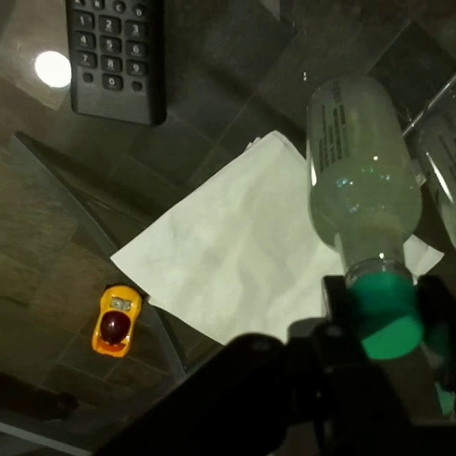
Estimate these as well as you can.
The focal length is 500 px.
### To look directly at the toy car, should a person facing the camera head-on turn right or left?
right

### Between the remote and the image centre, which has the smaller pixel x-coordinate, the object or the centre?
the object

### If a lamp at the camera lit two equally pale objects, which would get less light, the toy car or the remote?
the toy car

